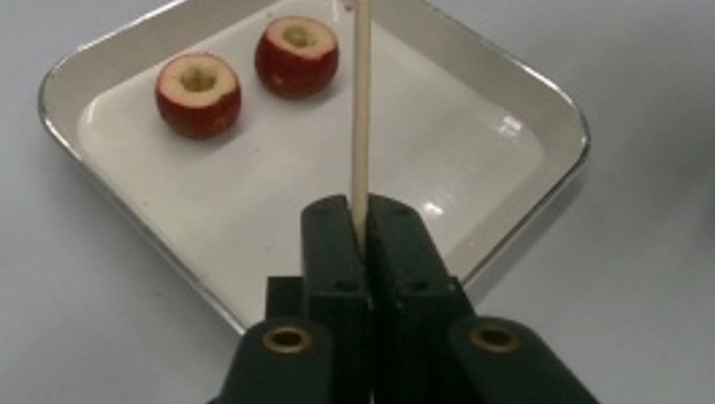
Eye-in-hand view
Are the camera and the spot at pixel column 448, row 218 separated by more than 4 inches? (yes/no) yes
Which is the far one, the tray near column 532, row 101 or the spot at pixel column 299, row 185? the tray near column 532, row 101
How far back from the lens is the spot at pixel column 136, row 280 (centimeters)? around 17.1 centimeters
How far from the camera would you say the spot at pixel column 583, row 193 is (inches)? around 8.8 inches
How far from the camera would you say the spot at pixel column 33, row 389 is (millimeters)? around 148 millimeters
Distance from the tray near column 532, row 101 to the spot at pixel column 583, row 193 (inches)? around 1.6 inches
